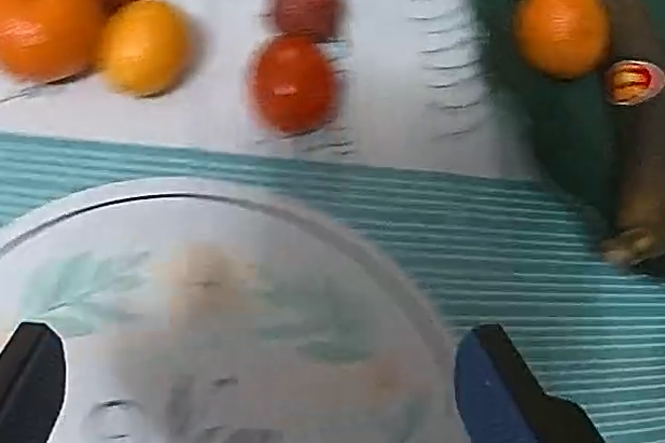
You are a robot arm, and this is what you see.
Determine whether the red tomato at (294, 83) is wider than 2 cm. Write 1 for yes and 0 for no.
1
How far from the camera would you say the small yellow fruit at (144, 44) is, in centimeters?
The small yellow fruit at (144, 44) sits 22 cm from the camera.
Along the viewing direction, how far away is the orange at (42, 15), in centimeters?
The depth of the orange at (42, 15) is 22 cm.
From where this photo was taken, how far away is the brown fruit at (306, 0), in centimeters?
The brown fruit at (306, 0) appears at a camera distance of 24 cm.
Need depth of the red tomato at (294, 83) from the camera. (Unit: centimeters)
The range from the camera to the red tomato at (294, 83) is 22 cm.
